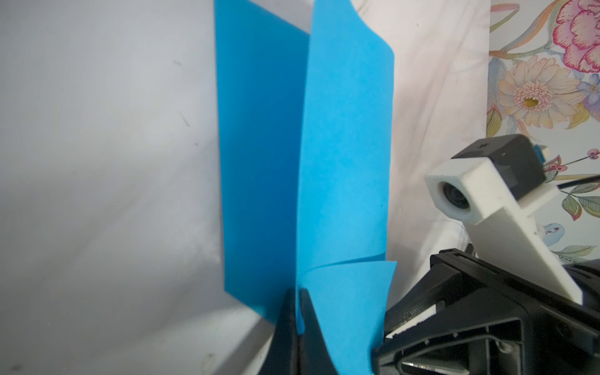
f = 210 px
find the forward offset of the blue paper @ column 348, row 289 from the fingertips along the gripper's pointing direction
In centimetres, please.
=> 1.3 cm.
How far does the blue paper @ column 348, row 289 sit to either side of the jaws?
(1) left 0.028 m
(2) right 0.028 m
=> 2
